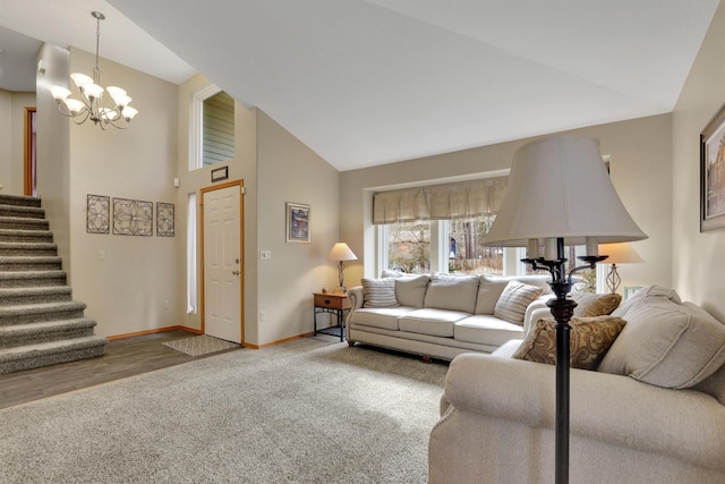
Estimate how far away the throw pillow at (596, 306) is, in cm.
211.5
